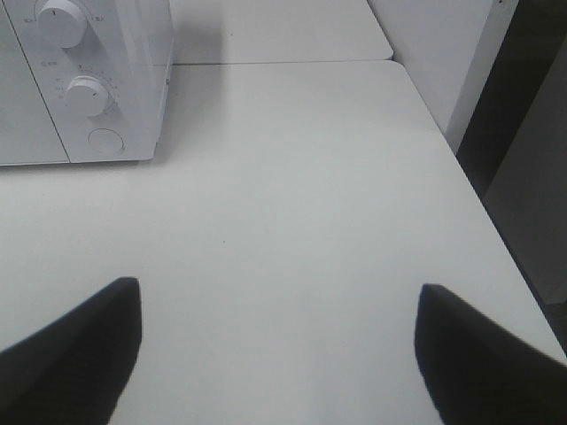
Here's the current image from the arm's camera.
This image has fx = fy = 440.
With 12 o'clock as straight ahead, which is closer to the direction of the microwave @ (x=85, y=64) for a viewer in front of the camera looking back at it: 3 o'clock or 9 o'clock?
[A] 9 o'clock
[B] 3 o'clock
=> B
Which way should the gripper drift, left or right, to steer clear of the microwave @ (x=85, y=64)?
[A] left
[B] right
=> B
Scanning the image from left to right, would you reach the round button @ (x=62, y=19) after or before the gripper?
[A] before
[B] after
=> A
